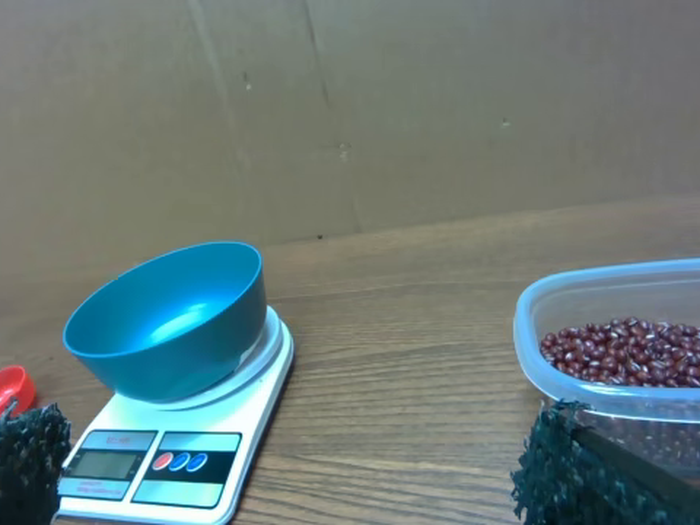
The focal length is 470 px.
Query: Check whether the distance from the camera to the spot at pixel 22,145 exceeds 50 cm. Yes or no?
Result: Yes.
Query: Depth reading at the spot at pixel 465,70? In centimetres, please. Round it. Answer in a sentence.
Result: The z-distance from the camera to the spot at pixel 465,70 is 53 cm.
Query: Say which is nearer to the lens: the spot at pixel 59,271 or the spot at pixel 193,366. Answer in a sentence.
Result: Checking the spot at pixel 59,271 against the spot at pixel 193,366, the one with less depth is the spot at pixel 193,366.
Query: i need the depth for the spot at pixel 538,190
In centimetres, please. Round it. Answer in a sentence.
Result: The distance from the camera to the spot at pixel 538,190 is 58 cm.
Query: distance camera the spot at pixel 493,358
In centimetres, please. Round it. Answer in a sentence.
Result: Seen from the camera, the spot at pixel 493,358 lies at a depth of 38 cm.
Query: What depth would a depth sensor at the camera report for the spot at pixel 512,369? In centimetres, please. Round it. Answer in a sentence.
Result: The depth at the spot at pixel 512,369 is 36 cm.
